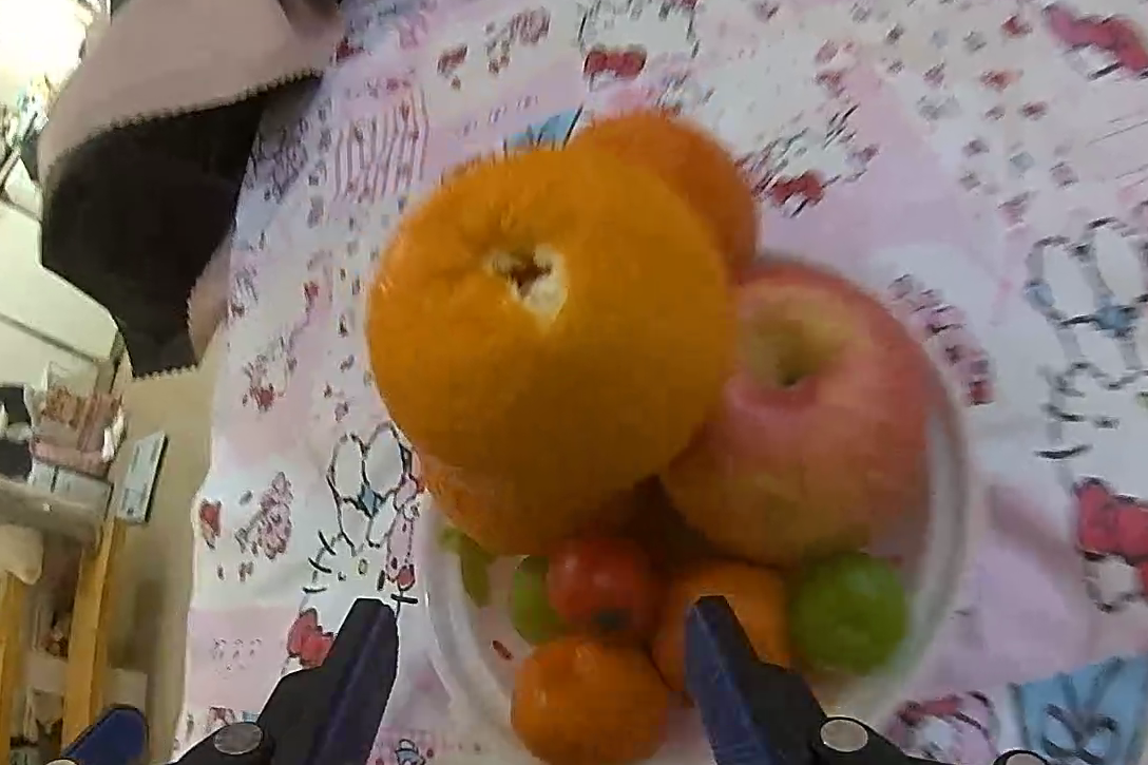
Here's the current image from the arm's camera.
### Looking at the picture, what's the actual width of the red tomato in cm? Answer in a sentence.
My estimate is 3.2 cm.

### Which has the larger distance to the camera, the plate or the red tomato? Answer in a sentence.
The plate is deeper.

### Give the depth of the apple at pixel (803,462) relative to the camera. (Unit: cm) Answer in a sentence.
The depth is 14.3 cm.

